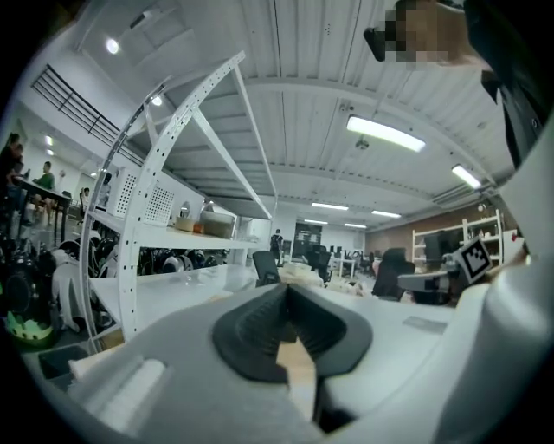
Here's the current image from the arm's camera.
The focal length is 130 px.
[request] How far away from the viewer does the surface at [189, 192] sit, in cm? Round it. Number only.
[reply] 343
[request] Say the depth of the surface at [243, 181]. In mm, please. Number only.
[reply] 834
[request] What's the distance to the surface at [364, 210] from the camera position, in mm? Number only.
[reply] 4365
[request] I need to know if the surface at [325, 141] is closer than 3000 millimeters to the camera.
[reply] Yes.
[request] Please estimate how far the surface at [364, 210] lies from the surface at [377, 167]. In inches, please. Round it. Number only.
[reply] 92
